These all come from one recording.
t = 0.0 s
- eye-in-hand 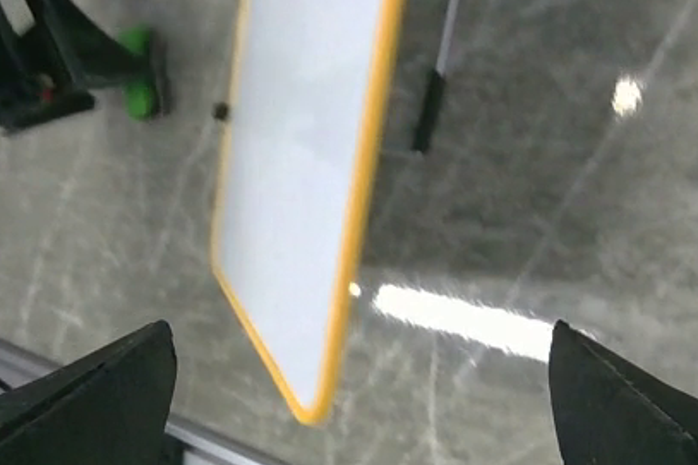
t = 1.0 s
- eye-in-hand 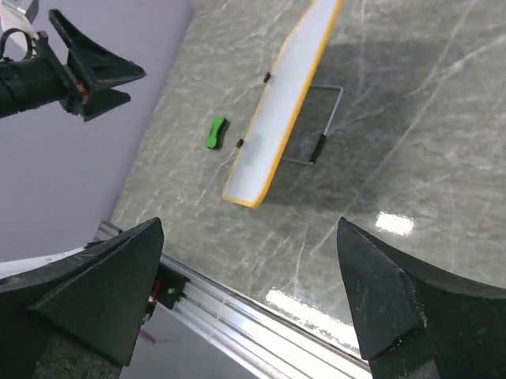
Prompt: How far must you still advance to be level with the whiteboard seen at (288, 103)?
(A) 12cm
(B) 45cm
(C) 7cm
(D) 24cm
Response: D

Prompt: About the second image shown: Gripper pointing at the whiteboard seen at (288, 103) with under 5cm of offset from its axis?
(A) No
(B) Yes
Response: A

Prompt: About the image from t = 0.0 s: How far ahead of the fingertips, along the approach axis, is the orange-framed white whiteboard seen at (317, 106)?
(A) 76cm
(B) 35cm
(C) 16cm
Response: C

